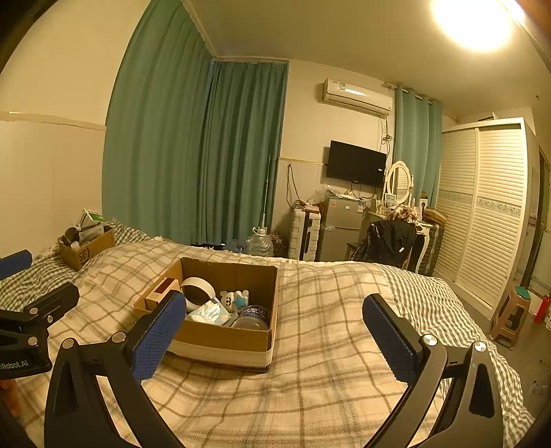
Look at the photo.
**Question:** From where the camera stands, is point (402, 181) or point (133, 211) closer?
1) point (402, 181)
2) point (133, 211)
**Answer:** 2) point (133, 211)

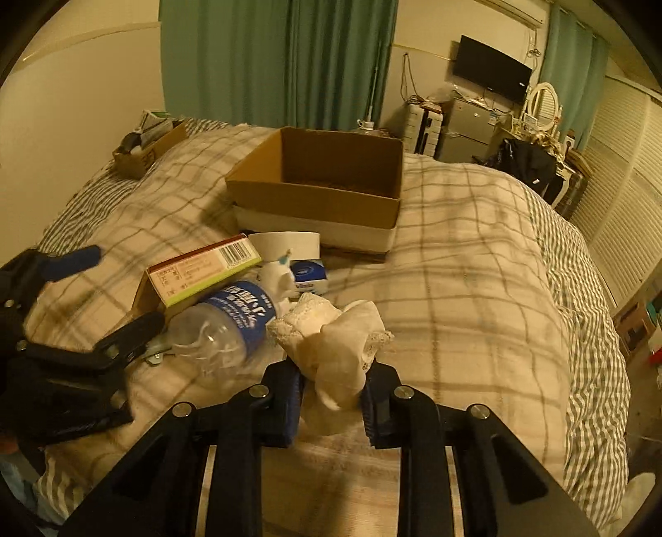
**Question:** From where the camera stands, is point (436, 107) or point (134, 178) closer?
1) point (134, 178)
2) point (436, 107)
**Answer:** 1) point (134, 178)

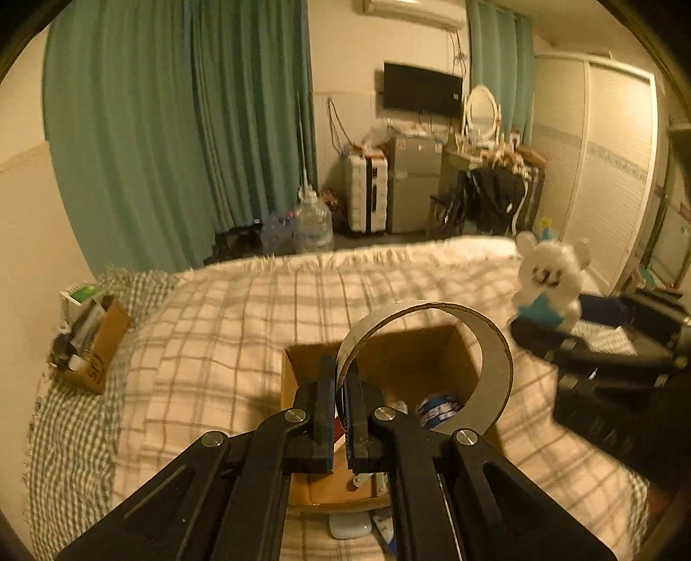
**Question:** From where the camera stands, is point (259, 211) or point (169, 108) closer?
1) point (259, 211)
2) point (169, 108)
**Answer:** 2) point (169, 108)

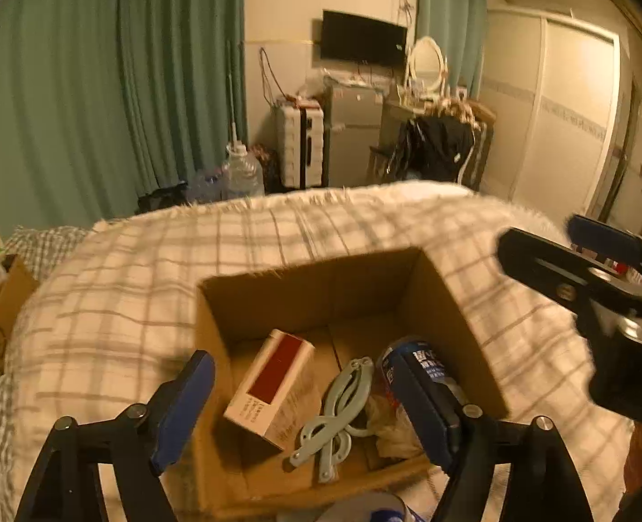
**Question:** From where the camera stands, is point (177, 470) or point (380, 110) closer?
1) point (177, 470)
2) point (380, 110)
**Answer:** 1) point (177, 470)

